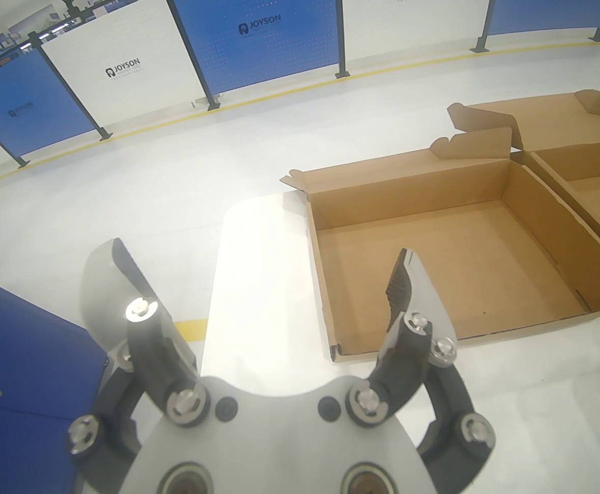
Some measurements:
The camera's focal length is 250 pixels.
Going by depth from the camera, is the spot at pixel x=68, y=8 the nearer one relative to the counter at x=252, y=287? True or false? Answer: false
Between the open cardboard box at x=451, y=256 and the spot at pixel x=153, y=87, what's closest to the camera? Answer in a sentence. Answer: From the camera's viewpoint, the closer of the open cardboard box at x=451, y=256 and the spot at pixel x=153, y=87 is the open cardboard box at x=451, y=256.
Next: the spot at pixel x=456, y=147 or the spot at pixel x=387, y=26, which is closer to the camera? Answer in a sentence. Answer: Looking at the spot at pixel x=456, y=147 and the spot at pixel x=387, y=26, the camera sits closer to the spot at pixel x=456, y=147.
